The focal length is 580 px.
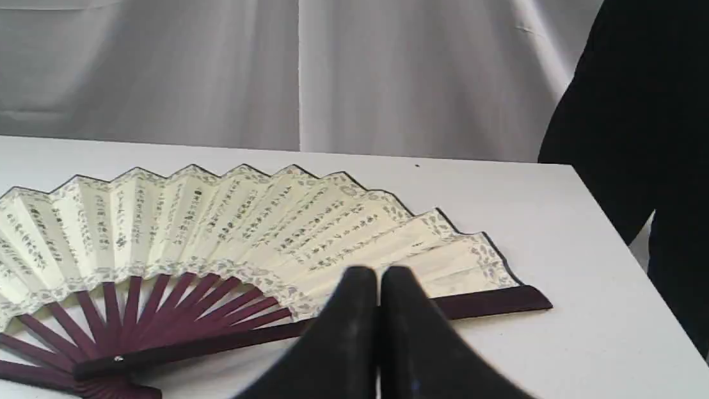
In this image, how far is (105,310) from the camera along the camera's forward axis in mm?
432

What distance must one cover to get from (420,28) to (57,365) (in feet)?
3.681

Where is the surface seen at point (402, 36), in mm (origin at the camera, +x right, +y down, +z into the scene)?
(111, -381, 1343)

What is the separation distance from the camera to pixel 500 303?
45.0 centimetres

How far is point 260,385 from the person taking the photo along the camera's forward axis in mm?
74

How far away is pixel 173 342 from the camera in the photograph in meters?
0.391

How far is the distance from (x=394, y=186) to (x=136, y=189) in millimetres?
262

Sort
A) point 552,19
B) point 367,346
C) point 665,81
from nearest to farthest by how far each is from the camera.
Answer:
point 367,346, point 665,81, point 552,19

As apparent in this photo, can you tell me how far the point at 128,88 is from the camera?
59.62 inches

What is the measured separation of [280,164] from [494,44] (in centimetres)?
85.5

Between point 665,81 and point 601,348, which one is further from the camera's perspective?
point 665,81

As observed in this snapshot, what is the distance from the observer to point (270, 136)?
1494mm

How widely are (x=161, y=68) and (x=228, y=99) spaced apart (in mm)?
183

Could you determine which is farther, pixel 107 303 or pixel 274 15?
pixel 274 15

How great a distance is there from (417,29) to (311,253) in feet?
3.142

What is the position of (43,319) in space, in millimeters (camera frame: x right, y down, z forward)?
(-218, 84, 427)

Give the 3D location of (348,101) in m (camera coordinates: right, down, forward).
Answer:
(-0.015, -0.239, 1.416)

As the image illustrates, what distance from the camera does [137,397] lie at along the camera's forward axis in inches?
14.10

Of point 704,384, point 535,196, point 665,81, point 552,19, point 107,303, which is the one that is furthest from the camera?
point 552,19

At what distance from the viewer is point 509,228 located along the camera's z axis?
550 millimetres

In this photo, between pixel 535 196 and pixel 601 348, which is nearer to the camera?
pixel 601 348

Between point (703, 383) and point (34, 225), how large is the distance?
0.545m

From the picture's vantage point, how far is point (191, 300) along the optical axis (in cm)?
43.6
